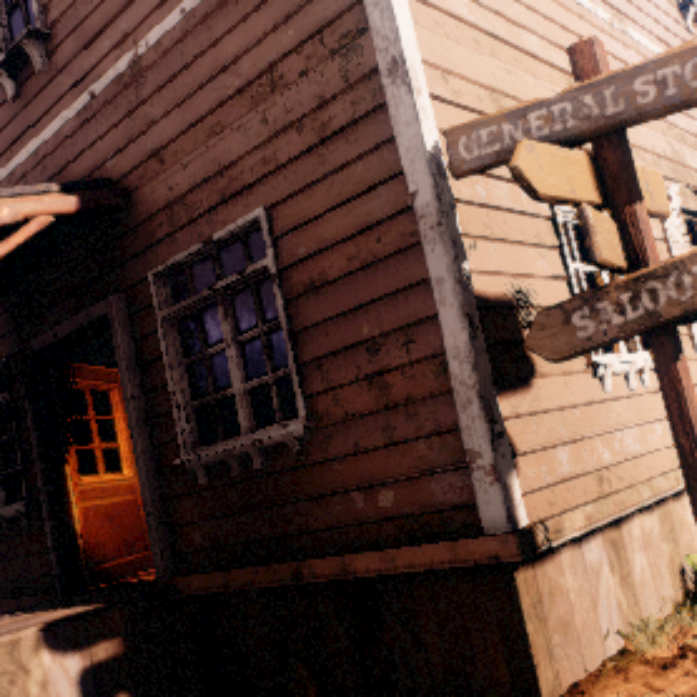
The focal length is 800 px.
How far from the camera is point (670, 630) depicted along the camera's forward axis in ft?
15.6

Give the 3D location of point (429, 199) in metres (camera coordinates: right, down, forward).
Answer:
(0.47, -0.82, 4.47)

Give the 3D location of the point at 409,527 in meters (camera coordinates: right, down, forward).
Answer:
(0.38, 1.06, 4.67)

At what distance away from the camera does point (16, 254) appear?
7.09 meters

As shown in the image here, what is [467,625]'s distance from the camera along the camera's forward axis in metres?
4.53

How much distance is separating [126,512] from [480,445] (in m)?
5.29

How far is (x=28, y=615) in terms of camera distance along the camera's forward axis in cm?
616

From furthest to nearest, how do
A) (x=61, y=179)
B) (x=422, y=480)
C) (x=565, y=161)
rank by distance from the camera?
(x=61, y=179) → (x=422, y=480) → (x=565, y=161)

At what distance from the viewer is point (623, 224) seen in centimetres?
373

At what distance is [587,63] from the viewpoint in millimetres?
3844

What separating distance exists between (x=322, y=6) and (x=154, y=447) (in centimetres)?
350

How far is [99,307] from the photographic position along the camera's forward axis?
6713 mm

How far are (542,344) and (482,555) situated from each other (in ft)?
3.88

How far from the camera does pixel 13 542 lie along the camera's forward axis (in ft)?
27.0

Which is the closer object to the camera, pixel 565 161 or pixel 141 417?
pixel 565 161

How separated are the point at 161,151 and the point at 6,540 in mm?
4507

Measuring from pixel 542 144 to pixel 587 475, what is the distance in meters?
2.28

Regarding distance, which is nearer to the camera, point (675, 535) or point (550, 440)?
point (550, 440)

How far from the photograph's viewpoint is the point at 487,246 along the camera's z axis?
4.76m

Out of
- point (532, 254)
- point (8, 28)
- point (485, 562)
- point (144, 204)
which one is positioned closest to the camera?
point (485, 562)

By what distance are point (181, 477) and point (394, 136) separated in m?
3.11

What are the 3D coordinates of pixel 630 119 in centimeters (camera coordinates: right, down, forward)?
(133, -106, 369)

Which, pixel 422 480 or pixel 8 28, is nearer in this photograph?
pixel 422 480
